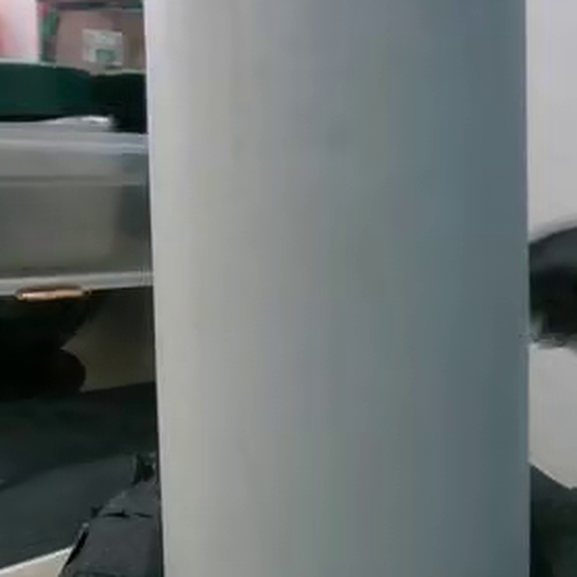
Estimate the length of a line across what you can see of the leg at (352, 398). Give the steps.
Real span ≈ 3.0 cm
Edges: (157, 400), (526, 397)
Span in the image = sqrt((526 - 157)^2 + (400 - 397)^2) = 369 px
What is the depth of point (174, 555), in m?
0.069
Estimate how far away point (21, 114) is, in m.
0.800
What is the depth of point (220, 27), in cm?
6.3
